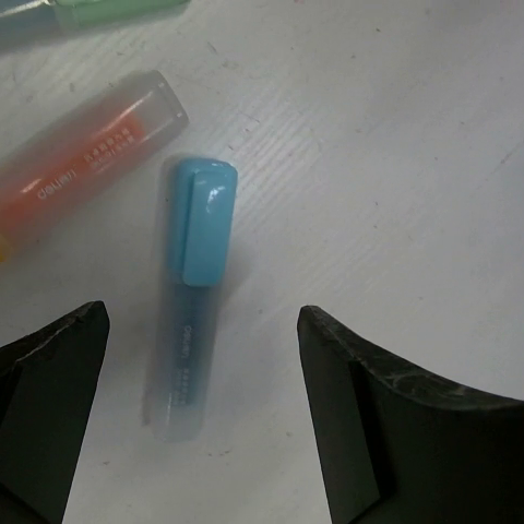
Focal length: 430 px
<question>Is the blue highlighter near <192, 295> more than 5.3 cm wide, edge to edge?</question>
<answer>no</answer>
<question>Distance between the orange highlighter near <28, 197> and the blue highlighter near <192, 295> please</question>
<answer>roughly 6.6 cm</answer>
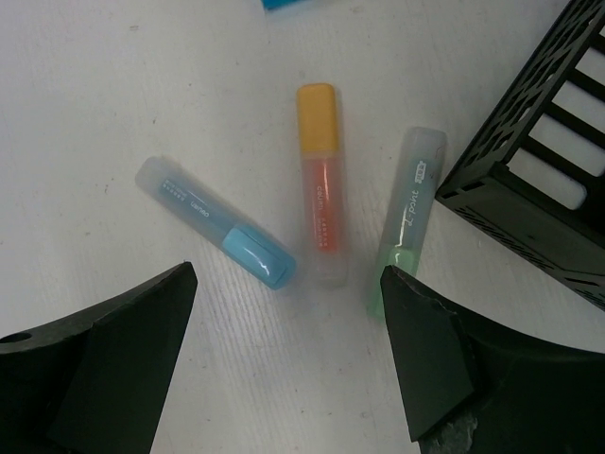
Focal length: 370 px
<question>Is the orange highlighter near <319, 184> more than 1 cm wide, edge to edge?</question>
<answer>yes</answer>
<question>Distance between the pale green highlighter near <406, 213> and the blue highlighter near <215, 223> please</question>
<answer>roughly 11.6 cm</answer>
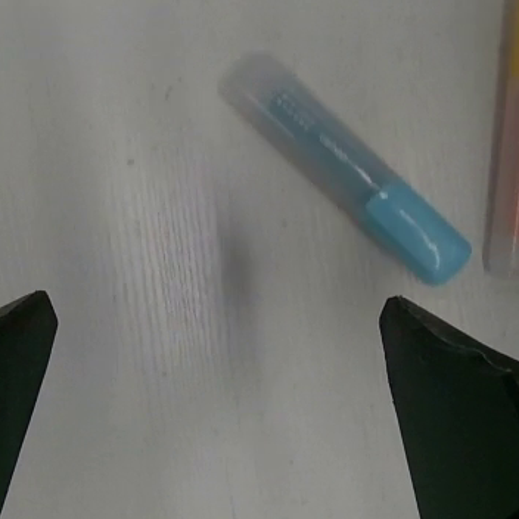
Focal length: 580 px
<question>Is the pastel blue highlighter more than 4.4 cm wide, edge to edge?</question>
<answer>no</answer>
